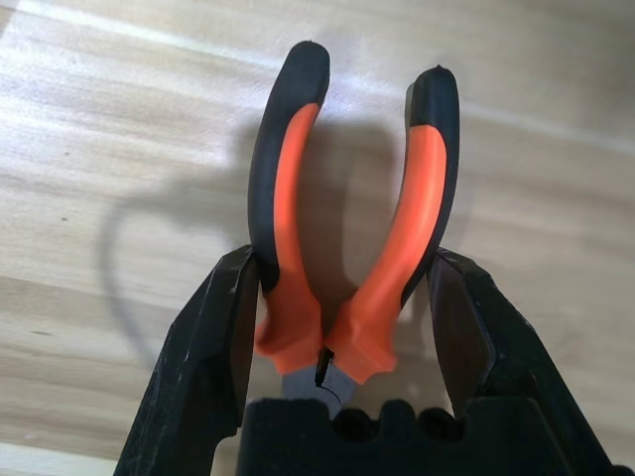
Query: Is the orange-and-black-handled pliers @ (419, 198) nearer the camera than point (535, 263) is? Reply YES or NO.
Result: YES
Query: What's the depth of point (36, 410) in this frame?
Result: It's roughly 0.132 m from the lens.
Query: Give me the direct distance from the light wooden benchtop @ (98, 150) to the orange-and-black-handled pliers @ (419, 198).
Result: I get 0.099 m.
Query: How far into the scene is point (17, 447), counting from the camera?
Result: The depth is 0.134 m.
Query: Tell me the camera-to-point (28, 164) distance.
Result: About 0.124 m.
